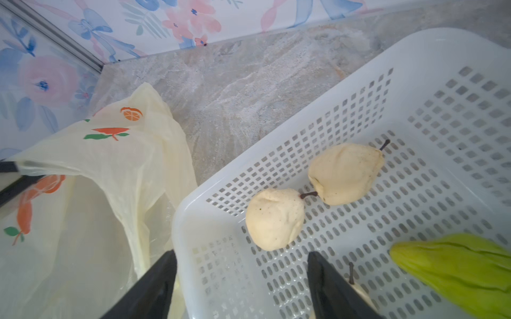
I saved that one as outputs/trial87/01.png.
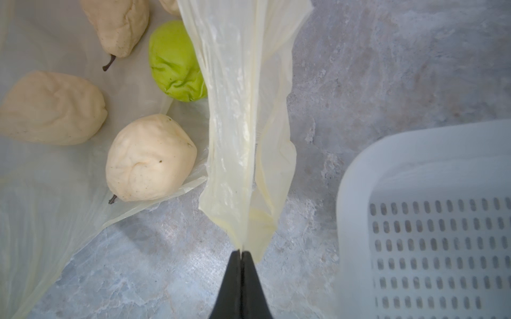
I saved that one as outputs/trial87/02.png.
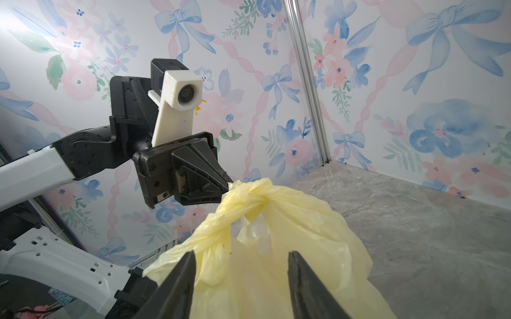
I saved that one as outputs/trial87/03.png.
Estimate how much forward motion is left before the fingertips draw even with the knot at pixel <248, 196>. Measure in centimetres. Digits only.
5.4
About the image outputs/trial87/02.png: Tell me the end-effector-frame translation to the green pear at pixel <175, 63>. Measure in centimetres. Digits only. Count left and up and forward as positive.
[+6.4, +8.9, +12.1]
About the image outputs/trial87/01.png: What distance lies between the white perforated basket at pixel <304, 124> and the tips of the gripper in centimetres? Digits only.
15.8
